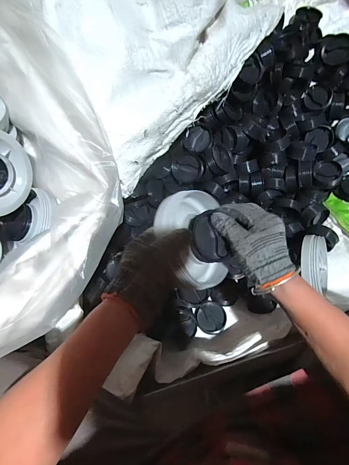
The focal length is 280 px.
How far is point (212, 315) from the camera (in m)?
0.601
